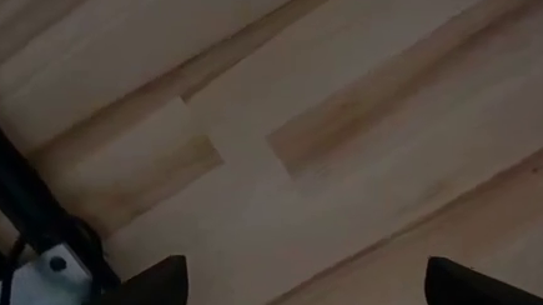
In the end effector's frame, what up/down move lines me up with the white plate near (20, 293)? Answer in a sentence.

The up/down offset of the white plate near (20, 293) from the tool axis, in gripper coordinates, is 3.1in down.

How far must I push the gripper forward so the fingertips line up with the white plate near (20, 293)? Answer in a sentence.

Along the tool axis, the white plate near (20, 293) sits beyond the tool tip by 4.6in.

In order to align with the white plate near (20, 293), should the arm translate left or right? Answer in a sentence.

To grasp the white plate near (20, 293), the jaws have to slide left.

